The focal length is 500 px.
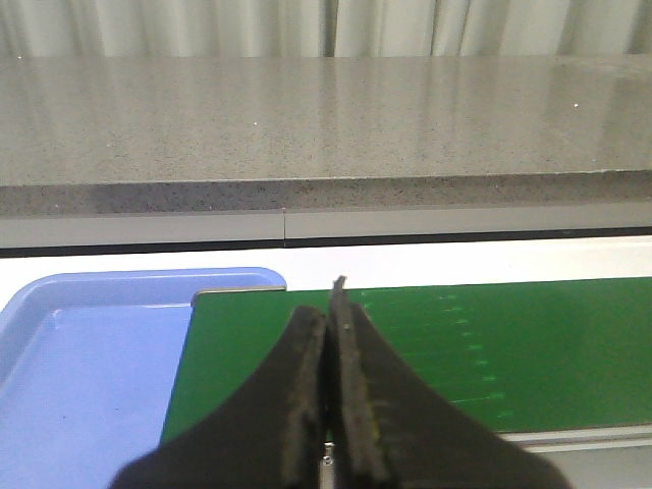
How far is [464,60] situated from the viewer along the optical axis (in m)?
1.110

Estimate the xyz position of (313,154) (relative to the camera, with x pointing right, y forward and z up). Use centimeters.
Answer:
(-1.7, 63.2, 8.6)

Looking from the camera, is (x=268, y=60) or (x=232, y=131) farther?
(x=268, y=60)

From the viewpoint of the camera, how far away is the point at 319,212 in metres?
0.595

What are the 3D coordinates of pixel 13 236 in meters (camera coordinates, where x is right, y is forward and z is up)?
(-0.364, 0.586, -0.017)

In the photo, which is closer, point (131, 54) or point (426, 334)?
point (426, 334)

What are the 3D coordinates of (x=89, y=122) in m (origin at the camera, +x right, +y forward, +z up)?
(-0.343, 0.726, 0.143)

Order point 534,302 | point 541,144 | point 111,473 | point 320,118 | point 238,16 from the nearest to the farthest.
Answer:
point 111,473 → point 534,302 → point 541,144 → point 320,118 → point 238,16

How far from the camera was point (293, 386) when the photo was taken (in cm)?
8.1

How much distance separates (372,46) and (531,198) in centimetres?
70.2

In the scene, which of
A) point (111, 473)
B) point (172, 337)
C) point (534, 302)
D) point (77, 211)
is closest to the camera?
point (111, 473)

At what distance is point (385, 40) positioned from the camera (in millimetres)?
1161

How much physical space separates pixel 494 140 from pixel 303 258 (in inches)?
12.07

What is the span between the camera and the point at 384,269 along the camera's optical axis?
0.579 meters

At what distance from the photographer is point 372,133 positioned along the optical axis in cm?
70.0

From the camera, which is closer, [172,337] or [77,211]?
[172,337]

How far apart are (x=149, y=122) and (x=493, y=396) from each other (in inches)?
23.58

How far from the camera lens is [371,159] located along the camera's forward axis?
620mm

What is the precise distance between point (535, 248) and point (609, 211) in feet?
0.342

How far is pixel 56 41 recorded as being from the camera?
3.606 feet

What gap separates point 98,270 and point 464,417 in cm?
57.1

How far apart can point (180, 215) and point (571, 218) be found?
1.565 ft

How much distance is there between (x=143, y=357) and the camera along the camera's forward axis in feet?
1.491
